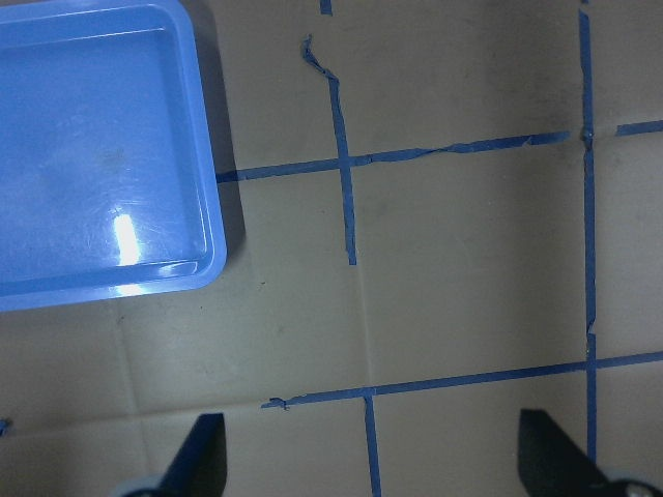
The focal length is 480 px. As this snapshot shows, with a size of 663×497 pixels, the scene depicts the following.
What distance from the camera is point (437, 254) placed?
48.2 centimetres

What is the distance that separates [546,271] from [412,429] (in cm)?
21.8

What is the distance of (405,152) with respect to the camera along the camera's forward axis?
18.25 inches

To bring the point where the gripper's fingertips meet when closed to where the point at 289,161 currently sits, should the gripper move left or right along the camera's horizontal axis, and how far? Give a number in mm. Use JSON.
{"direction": "left", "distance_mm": 58}

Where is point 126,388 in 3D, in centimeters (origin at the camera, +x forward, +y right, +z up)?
(50.1, -22.1, -15.0)

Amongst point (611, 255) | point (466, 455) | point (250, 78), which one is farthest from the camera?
point (466, 455)

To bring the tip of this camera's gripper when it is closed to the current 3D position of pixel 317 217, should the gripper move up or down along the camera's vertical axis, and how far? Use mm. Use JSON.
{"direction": "up", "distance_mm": 87}

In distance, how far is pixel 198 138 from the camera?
1.404ft

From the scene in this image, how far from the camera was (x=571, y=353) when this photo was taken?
1.656 ft

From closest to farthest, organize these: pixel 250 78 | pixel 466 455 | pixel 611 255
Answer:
1. pixel 250 78
2. pixel 611 255
3. pixel 466 455

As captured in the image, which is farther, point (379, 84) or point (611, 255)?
point (611, 255)

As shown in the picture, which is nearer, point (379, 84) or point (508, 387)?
point (379, 84)

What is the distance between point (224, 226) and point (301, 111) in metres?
0.135

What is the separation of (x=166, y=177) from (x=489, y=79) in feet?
1.059

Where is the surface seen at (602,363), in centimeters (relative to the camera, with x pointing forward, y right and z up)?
(50.8, 28.1, -12.6)

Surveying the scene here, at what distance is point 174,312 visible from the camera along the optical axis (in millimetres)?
487

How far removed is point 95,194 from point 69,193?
25 millimetres

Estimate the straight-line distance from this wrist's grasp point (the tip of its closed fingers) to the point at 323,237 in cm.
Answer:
32.5

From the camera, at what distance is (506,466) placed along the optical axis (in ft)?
1.728

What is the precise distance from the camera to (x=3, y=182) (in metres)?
0.461

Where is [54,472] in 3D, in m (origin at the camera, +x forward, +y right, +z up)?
(0.516, -0.308, -0.247)

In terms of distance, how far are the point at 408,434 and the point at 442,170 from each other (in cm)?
28.3

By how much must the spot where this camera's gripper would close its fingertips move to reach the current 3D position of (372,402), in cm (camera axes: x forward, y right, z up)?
(34.9, 2.6, -10.7)

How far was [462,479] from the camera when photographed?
1.733 ft

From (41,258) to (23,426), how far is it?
0.612ft

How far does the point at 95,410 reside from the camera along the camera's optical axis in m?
0.504

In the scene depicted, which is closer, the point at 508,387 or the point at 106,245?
the point at 106,245
